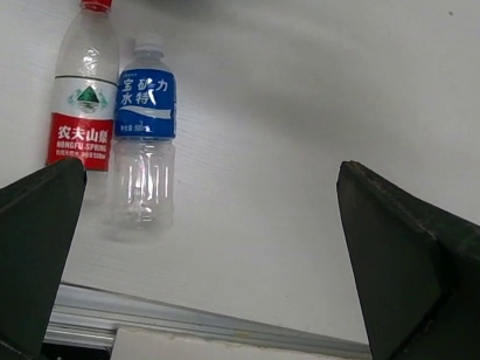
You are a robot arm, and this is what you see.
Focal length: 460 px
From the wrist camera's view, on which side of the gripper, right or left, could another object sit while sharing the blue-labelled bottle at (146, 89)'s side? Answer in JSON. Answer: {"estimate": "left"}
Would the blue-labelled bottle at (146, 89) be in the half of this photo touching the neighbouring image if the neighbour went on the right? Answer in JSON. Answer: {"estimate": "no"}
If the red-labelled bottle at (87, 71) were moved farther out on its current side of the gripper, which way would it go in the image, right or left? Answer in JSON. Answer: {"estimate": "left"}
